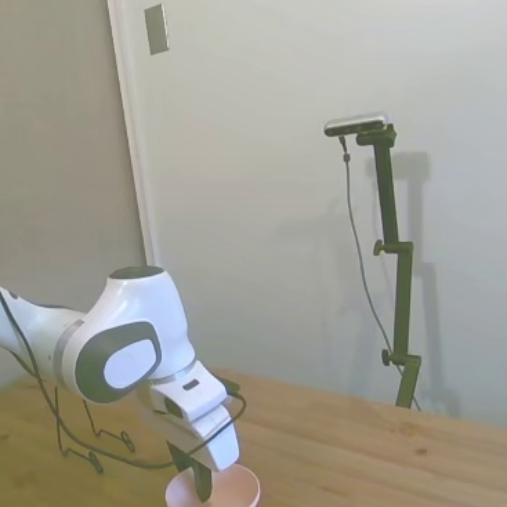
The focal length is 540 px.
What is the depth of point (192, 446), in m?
0.688
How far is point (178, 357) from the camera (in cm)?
66.4
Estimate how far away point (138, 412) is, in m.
0.796
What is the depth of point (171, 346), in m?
0.655
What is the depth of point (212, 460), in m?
0.655
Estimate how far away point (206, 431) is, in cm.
63.8
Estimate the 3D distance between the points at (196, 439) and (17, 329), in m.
0.256
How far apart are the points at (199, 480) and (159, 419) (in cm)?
9.7
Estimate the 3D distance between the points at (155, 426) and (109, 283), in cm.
24.1
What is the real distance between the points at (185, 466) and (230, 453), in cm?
13.5
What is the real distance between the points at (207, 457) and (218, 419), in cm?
5.5
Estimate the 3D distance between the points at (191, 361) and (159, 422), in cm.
12.0
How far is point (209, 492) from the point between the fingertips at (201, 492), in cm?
2.6
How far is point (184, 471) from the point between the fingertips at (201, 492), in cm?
4.0
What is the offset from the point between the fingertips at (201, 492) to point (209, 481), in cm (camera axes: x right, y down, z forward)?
1.0, -2.7, -3.0
